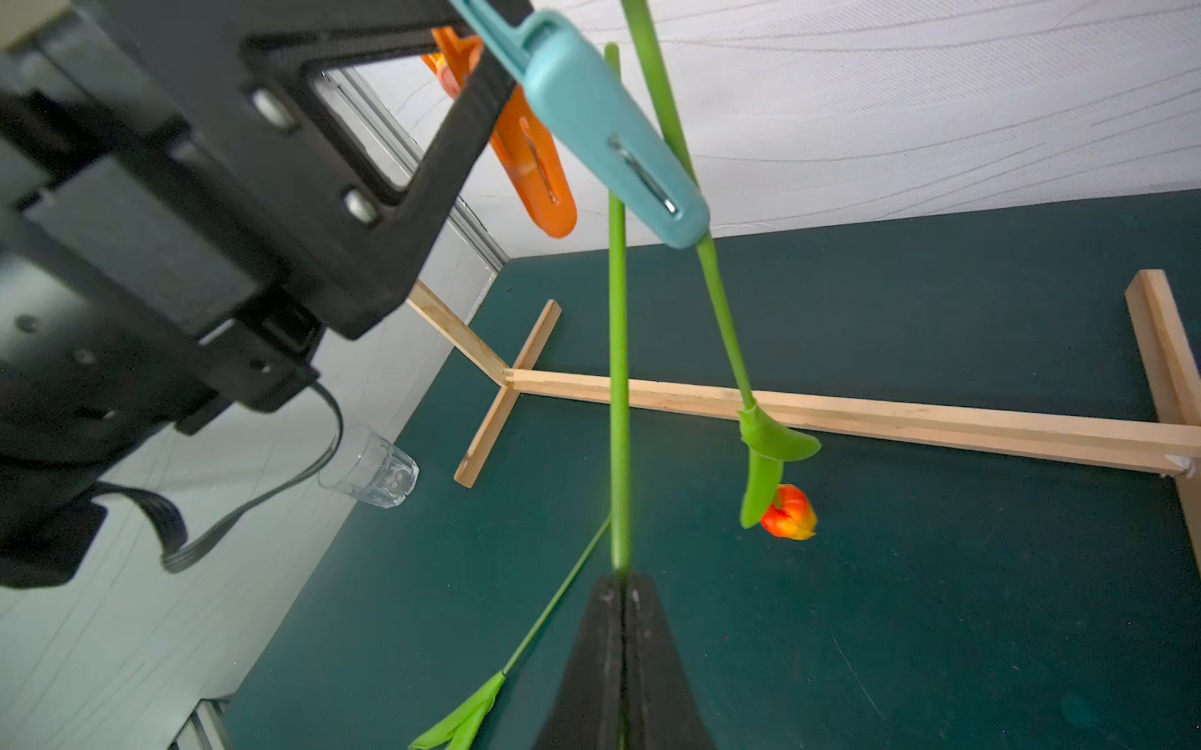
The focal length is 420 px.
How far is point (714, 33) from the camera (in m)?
0.427
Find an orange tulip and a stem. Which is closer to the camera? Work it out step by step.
Orange tulip: at (790, 519), depth: about 31.7 cm
Stem: at (582, 560), depth: about 40.3 cm
Comparison: 31.7 < 40.3
Closer to the camera: orange tulip
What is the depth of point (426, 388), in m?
0.748
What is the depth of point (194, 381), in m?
0.112
